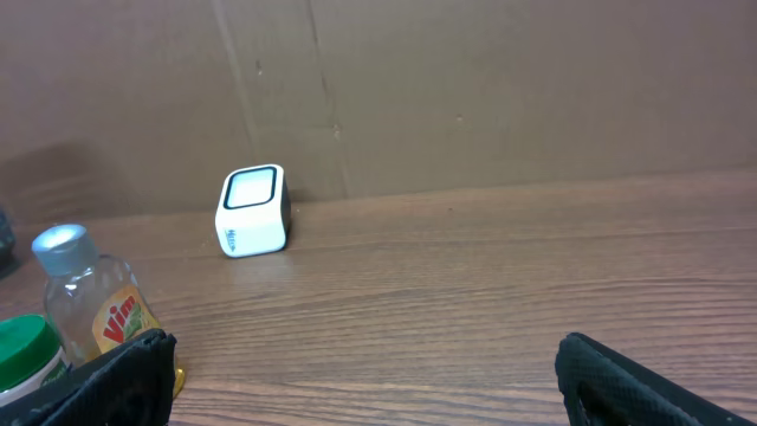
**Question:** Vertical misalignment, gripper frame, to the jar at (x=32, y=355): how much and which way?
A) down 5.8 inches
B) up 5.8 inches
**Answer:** A)

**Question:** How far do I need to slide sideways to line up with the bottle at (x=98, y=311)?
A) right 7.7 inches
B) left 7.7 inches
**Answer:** B)

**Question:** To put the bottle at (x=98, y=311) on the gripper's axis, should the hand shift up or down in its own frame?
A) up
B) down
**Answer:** B)

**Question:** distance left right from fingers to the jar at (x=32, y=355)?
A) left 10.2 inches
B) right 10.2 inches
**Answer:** A)

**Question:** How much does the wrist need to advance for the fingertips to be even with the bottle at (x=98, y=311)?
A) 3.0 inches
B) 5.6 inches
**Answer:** B)

